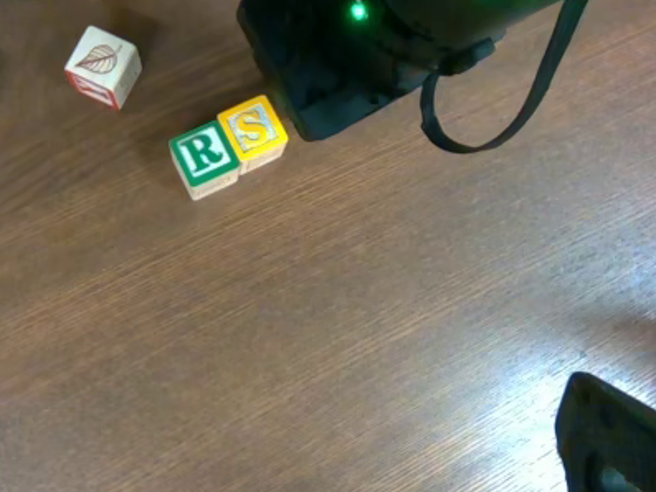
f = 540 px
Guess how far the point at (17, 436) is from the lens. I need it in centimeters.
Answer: 27.3 cm
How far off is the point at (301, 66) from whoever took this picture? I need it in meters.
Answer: 0.212 m
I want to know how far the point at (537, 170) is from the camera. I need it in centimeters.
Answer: 36.0 cm
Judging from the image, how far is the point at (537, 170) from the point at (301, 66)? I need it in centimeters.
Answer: 20.7 cm
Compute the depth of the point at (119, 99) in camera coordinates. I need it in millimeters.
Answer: 299 mm
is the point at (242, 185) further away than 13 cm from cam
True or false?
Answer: true
